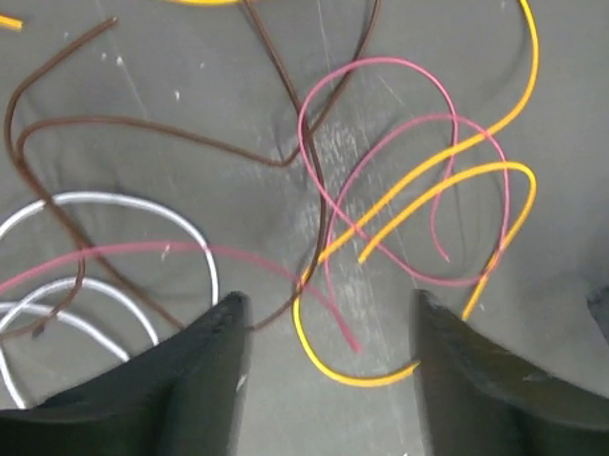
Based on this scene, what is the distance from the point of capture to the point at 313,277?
208 millimetres

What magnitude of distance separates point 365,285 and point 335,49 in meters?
0.094

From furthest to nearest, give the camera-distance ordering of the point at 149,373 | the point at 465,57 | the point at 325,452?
the point at 325,452 → the point at 465,57 → the point at 149,373

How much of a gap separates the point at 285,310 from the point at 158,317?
49 millimetres

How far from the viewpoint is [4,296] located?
18.0 centimetres

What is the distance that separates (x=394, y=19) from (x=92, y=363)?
6.70 inches

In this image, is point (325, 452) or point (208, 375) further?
point (325, 452)

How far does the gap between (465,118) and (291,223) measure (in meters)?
0.082

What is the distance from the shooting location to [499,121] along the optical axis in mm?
213

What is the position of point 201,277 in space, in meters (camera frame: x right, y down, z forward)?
(-0.039, 0.019, 0.196)

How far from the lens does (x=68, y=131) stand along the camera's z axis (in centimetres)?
17.4

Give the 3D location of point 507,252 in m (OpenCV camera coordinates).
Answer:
(0.091, 0.011, 0.229)

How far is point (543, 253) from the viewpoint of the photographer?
234mm

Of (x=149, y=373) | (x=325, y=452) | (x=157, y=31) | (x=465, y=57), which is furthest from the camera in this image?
(x=325, y=452)

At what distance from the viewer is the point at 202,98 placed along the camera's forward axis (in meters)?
0.182

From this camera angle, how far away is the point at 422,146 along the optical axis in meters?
0.207

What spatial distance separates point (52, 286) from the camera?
183 mm

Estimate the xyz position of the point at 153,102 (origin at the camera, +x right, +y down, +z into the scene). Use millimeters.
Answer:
(-51, -43, 178)

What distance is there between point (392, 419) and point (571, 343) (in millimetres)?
99

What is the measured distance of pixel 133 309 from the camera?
0.629 feet

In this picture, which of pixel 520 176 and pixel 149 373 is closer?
pixel 149 373

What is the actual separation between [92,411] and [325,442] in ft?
0.595

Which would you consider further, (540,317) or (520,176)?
(540,317)
